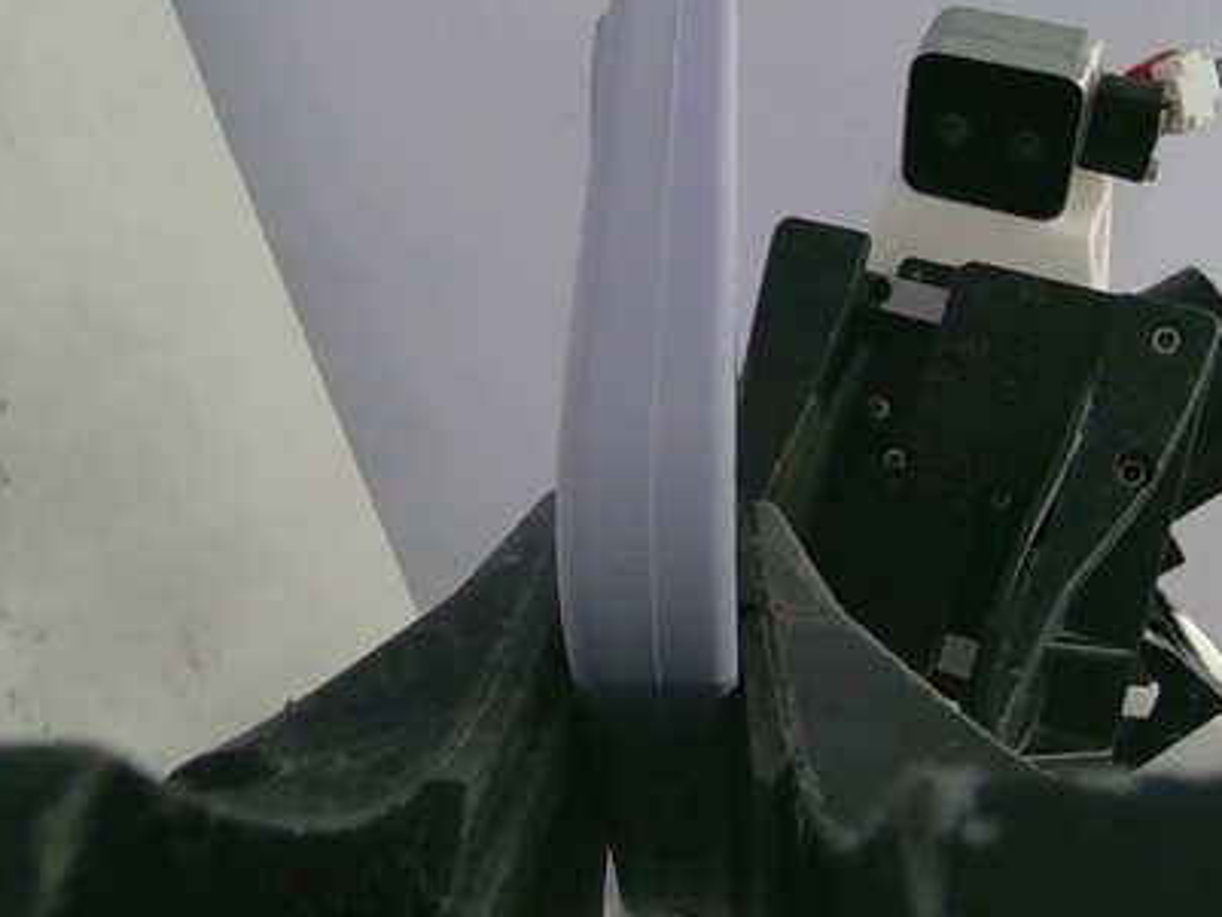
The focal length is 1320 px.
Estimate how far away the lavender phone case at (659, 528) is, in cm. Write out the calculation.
True span ~ 1.3 cm
Opposite edges: (556, 528), (735, 528)
Span in the image = 735 - 556 = 179 px
Distance = focal length * true span / span in the image = 1320 * 1.3 / 179 = 9.6 cm
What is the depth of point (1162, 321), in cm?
28.6
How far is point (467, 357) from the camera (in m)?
0.84
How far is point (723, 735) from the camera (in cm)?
9.6
